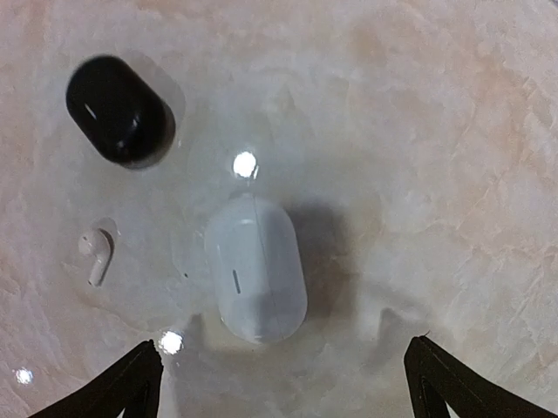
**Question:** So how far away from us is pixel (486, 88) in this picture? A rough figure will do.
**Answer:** Depth: 14 cm.

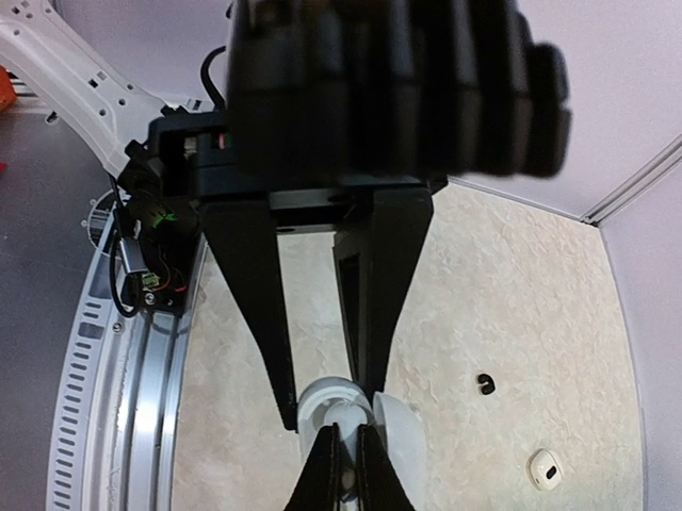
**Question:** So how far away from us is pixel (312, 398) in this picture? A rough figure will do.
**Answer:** Depth: 11 cm.

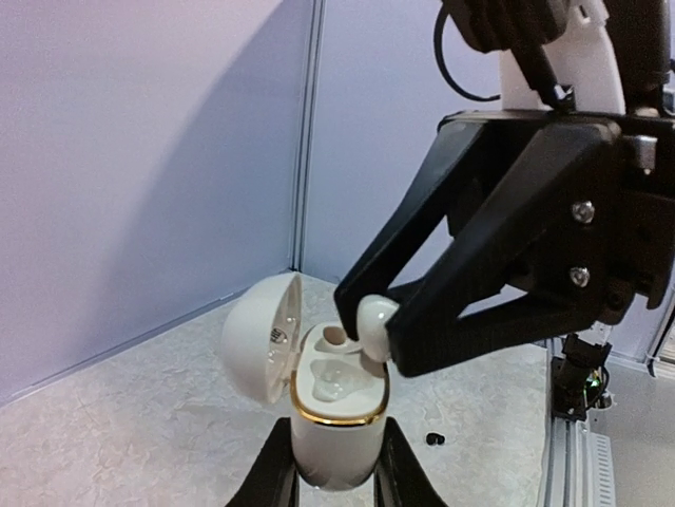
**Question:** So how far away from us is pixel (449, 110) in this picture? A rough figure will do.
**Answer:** Depth: 77 cm.

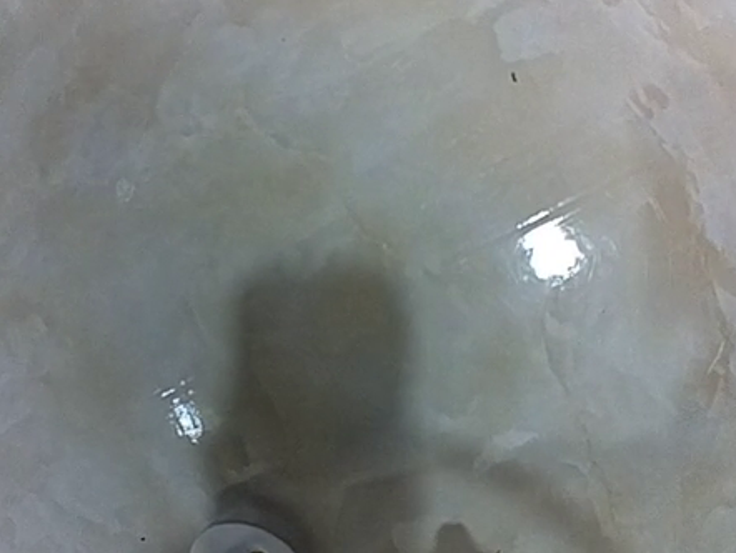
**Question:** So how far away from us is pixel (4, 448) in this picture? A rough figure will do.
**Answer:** Depth: 13 cm.

